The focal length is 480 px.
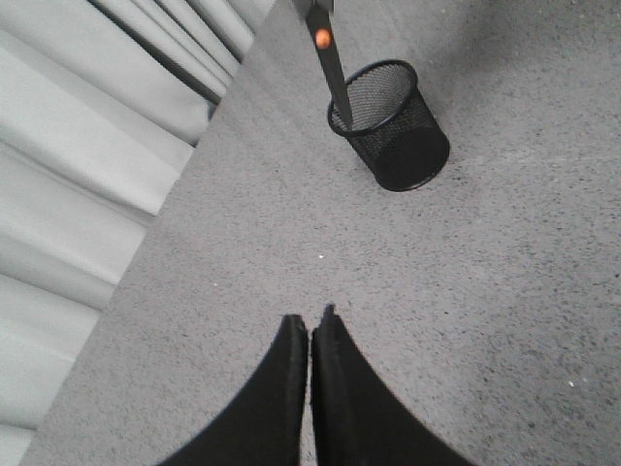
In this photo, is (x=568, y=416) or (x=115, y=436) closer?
(x=568, y=416)

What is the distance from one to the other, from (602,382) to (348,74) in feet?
1.521

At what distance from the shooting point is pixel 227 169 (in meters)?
0.679

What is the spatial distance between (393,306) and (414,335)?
0.111 feet

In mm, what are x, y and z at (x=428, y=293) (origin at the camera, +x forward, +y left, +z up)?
(402, -98, -67)

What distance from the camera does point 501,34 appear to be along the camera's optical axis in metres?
0.521

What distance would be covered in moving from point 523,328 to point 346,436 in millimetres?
319

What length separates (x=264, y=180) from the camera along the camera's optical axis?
2.025ft

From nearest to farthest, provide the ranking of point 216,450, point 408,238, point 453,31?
point 216,450
point 408,238
point 453,31

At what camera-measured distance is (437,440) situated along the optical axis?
0.220 ft

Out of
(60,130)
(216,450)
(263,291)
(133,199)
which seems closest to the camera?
(216,450)

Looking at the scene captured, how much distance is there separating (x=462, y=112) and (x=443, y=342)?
0.793ft

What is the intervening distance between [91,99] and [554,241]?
0.564 m

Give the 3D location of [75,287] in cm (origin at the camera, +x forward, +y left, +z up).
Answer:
(64.7, 31.6, -9.9)

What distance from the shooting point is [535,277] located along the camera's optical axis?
14.18 inches

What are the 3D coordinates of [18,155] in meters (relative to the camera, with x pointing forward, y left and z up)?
(0.598, 0.362, 0.072)

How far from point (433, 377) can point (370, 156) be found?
19.9cm

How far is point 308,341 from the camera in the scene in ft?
0.332

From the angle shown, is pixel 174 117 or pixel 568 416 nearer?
pixel 568 416

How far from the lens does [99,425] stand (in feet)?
1.760

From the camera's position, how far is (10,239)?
0.576 meters

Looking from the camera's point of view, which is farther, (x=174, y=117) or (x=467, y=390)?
(x=174, y=117)

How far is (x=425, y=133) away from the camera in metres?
0.435
